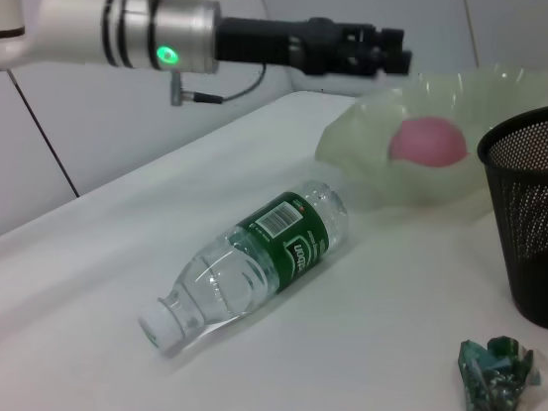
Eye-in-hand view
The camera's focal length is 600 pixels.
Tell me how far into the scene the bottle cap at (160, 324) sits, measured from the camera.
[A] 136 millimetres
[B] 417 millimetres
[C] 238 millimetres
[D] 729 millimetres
[B]
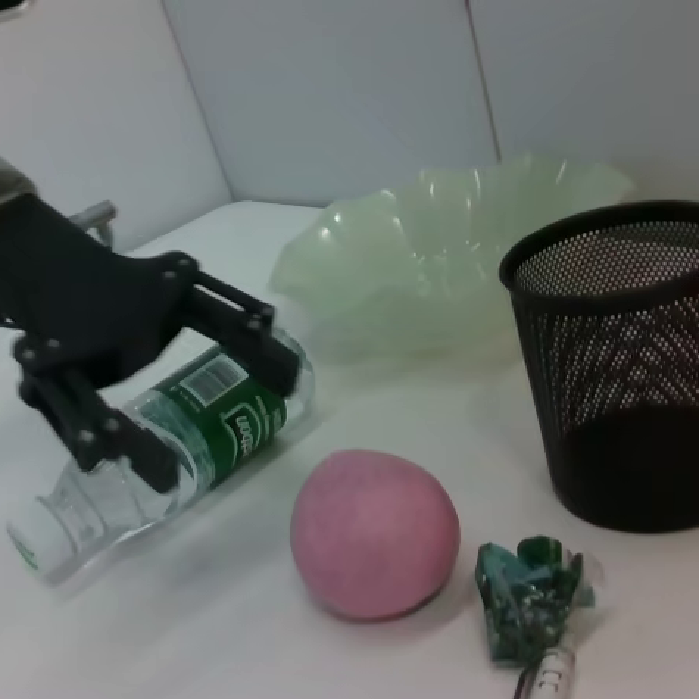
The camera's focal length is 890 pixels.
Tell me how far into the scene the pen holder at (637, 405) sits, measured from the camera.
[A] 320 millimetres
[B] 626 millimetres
[A]
